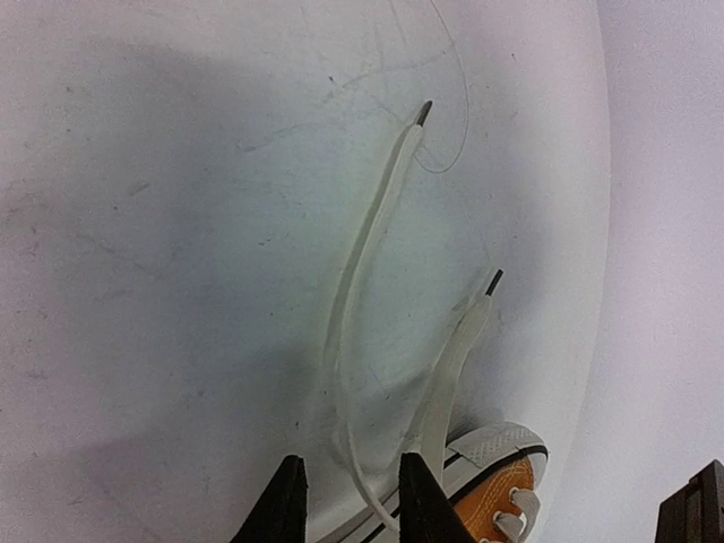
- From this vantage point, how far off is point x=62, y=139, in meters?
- ~0.060 m
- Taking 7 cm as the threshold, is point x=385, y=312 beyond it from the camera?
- yes
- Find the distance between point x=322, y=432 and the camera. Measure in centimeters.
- ~12.3 cm
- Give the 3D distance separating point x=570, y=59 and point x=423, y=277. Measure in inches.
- ~11.6 in
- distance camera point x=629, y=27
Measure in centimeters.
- ~42.9 cm
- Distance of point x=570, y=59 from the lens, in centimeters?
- ~28.5 cm
